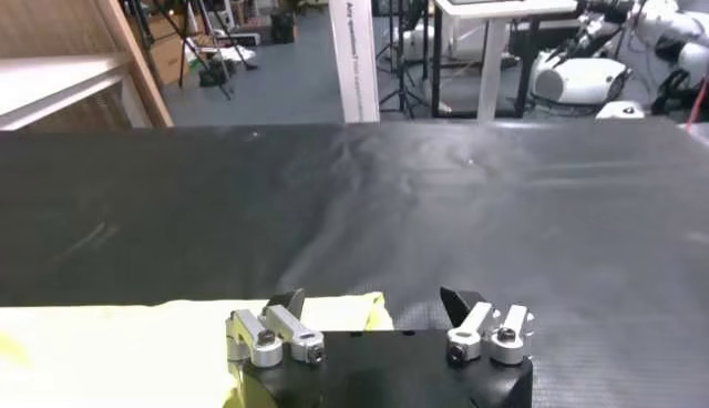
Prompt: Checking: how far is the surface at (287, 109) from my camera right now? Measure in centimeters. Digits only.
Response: 276.4

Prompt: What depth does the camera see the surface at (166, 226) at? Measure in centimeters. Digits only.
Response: 35.2

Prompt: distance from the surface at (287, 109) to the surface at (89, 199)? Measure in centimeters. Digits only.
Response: 248.0

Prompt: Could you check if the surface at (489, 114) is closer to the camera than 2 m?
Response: yes

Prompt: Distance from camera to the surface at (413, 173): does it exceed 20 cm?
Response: yes

